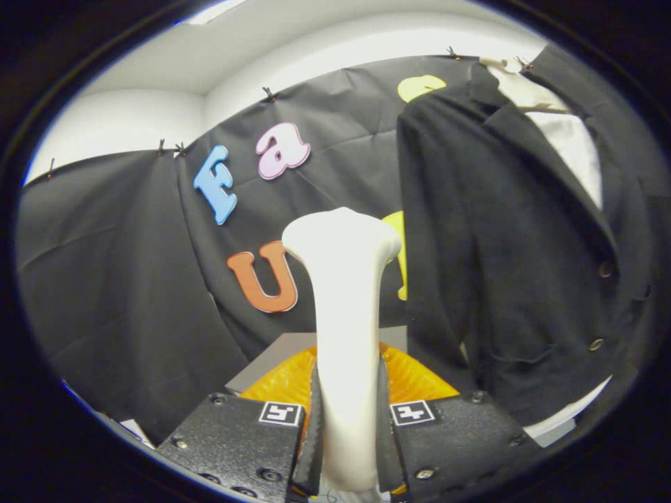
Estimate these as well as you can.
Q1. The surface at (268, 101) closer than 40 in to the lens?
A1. Yes

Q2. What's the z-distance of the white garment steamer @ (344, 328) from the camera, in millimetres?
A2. Around 107 mm.

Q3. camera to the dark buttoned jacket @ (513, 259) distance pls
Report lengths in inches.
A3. 6.3 in.

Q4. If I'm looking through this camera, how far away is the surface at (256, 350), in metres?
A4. 0.887 m.

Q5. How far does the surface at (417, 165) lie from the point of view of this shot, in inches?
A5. 9.2 in from the camera.

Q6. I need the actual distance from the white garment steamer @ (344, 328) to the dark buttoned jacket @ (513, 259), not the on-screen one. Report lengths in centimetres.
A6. 17.3 cm or so.

